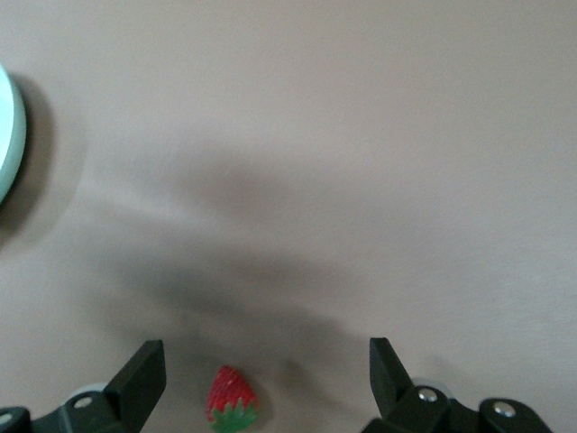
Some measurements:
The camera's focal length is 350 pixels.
Sideways and up-down adjustment to point the claw at the red strawberry, in cm? Return JSON. Use signs: + is right and down.
Answer: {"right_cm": -2.3, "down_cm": 5.5}
Which way and how far, on each of its three axes, should the hand travel to reach the pale mint-green plate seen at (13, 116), in cm? Return JSON. Positive means right and down and forward.
Answer: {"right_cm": -22.6, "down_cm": -13.0, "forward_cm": 15.1}
Depth of the red strawberry from the viewer, in cm? Return JSON.
Answer: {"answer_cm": 20.6}
